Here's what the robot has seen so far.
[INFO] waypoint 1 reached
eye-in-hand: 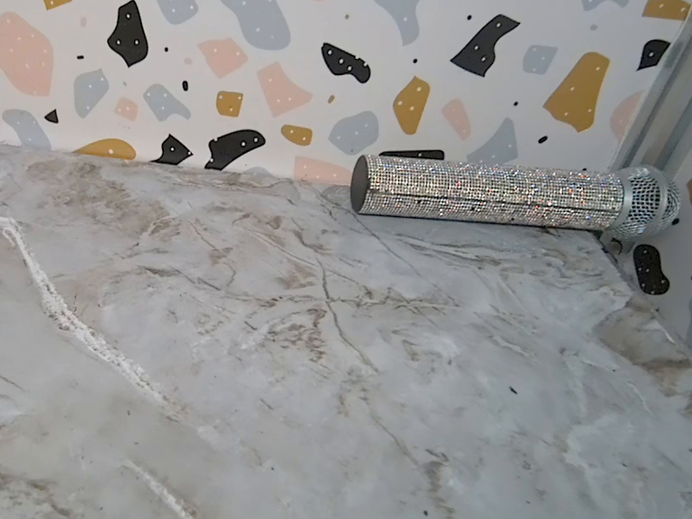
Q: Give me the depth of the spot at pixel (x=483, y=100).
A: 0.494 m
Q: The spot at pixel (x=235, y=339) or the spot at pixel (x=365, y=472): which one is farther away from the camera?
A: The spot at pixel (x=235, y=339)
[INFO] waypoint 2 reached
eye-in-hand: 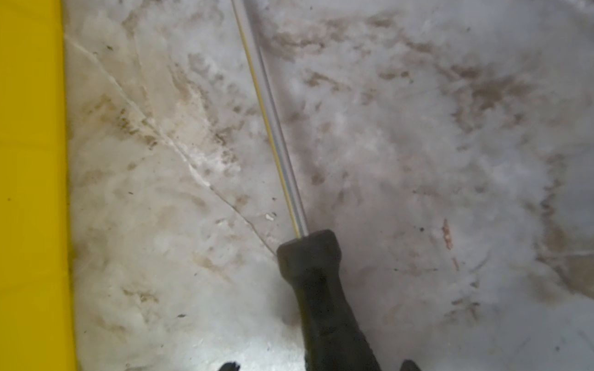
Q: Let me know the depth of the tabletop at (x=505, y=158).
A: 0.093 m
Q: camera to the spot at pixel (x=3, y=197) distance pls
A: 0.108 m
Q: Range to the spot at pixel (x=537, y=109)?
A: 0.091 m
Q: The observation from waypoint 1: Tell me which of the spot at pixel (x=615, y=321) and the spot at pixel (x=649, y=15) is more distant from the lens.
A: The spot at pixel (x=649, y=15)
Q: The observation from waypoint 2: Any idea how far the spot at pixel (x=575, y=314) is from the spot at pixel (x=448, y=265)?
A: 0.041 m
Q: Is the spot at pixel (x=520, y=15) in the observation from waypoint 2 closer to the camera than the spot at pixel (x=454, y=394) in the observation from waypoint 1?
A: Yep
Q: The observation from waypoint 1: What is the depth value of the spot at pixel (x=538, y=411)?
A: 0.305 m
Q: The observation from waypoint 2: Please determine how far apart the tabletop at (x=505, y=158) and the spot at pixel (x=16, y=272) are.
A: 0.166 m
